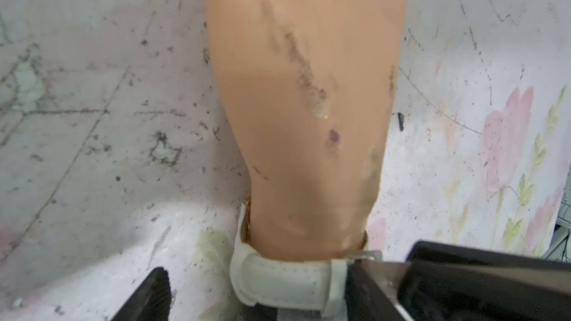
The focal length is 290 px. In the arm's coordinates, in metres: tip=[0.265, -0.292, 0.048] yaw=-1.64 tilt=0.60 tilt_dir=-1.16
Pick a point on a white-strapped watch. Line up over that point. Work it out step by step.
White-strapped watch: at (305, 286)
Spot straight below the gripper: (256, 283)
Offset right in the picture: about 0.012 m
Offset up in the picture: about 0.002 m
Picture right, in the arm's axes = (cos(yaw), sin(yaw)) = (cos(-1.64), sin(-1.64)) = (-0.069, -0.998)
Picture up, in the arm's axes = (-sin(yaw), cos(yaw)) = (0.998, -0.069)
Move = offset right * picture right + offset up * picture up = 0.012 * (-0.069, -0.998) + 0.002 * (0.998, -0.069) = (0.001, -0.012) m
Target = tip + move = (0.265, -0.292) + (0.001, -0.012) = (0.266, -0.304) m
Distance to move = sqrt(0.001^2 + (-0.012)^2) = 0.012 m
Lined up to begin with (within 0.02 m)? 0.012 < 0.02, so yes
